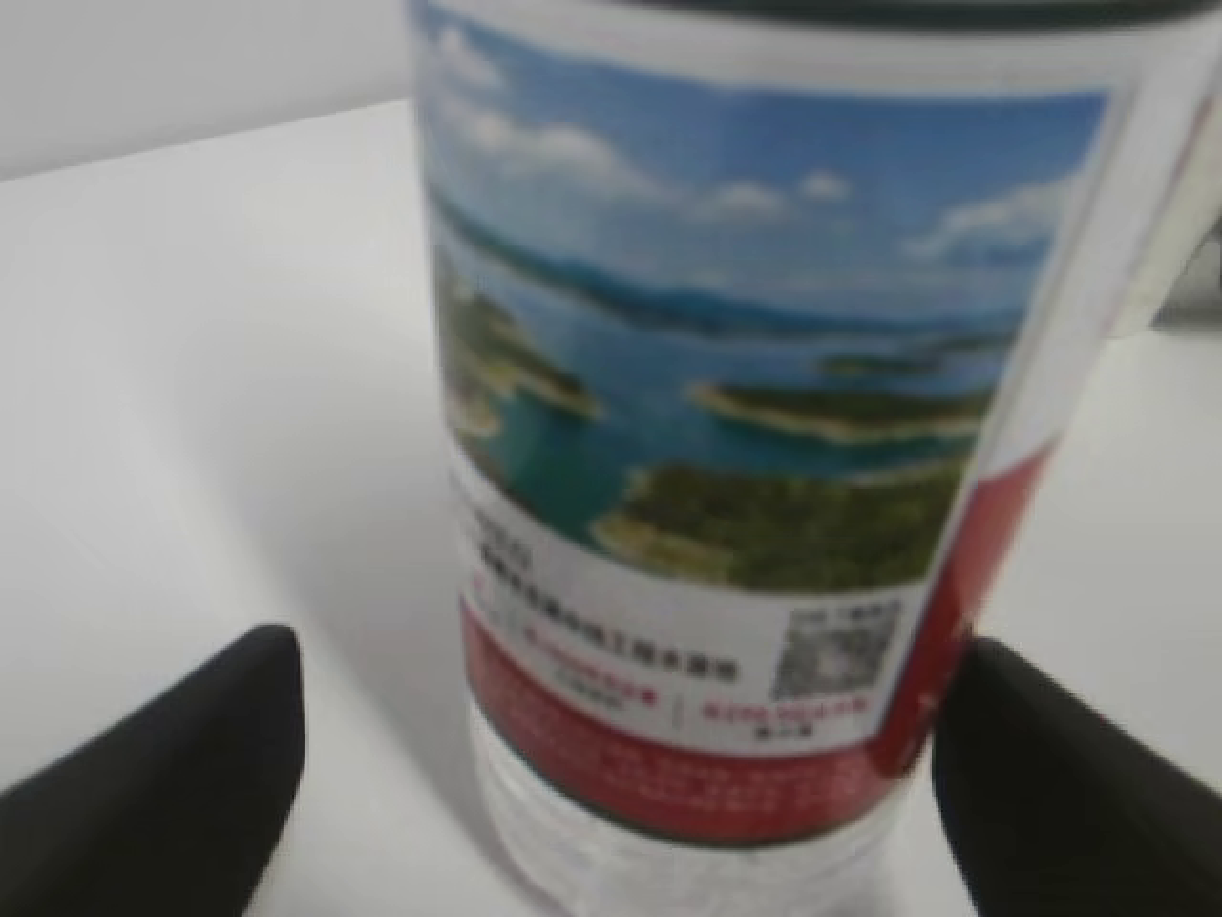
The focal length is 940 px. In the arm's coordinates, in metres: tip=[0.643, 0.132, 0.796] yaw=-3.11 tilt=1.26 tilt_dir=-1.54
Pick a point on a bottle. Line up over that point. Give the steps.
Bottle: at (783, 262)
Spot straight below the gripper: (628, 806)
Offset right in the picture ~ 0.007 m
Offset up in the picture ~ -0.019 m (as if seen from straight overhead; perspective puts the point's pixel above the landing spot)
Picture right, in the arm's axes = (cos(yaw), sin(yaw)) = (cos(-3.11), sin(-3.11)) = (-1.000, -0.032)
Picture up, in the arm's axes = (-sin(yaw), cos(yaw)) = (0.032, -1.000)
Move = offset right * picture right + offset up * picture up = 0.007 * (-1.000, -0.032) + (-0.019) * (0.032, -1.000) = (-0.008, 0.019) m
Target = tip + move = (0.643, 0.132) + (-0.008, 0.019) = (0.635, 0.151) m
Distance to move = sqrt((-0.008)**2 + 0.019**2) = 0.021 m
Lined up before the move (within 0.02 m)? 0.021 >= 0.02, so no
